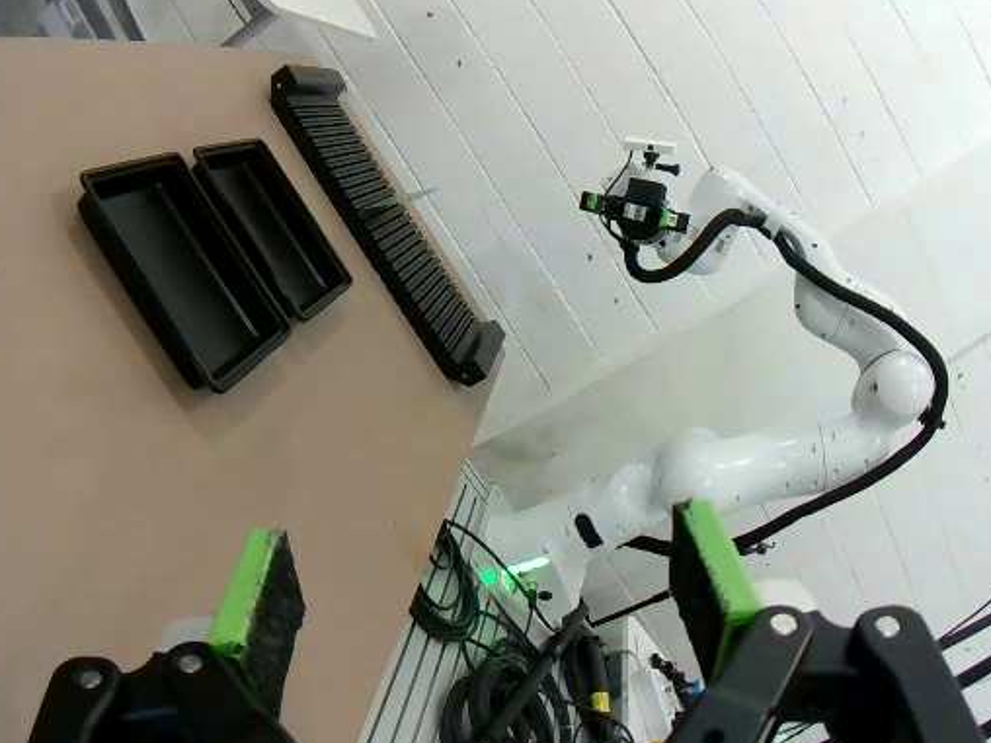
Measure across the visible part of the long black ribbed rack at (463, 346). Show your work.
Physical size ≈ 47.0 cm
Opposite edges: (290, 67), (486, 375)
Size in the image = sqrt((486 - 290)^2 + (375 - 67)^2) = 365 px
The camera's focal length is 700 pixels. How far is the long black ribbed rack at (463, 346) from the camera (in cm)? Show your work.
Distance from the camera = focal length * physical size / size in the image = 700 * 47.0 / 365 = 90.1 cm
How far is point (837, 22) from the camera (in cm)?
172.2
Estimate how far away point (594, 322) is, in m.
2.05
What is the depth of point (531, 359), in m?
2.11
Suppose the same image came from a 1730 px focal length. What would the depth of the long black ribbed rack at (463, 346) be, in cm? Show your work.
Distance from the camera = focal length * physical size / size in the image = 1730 * 47.0 / 365 = 222.8 cm
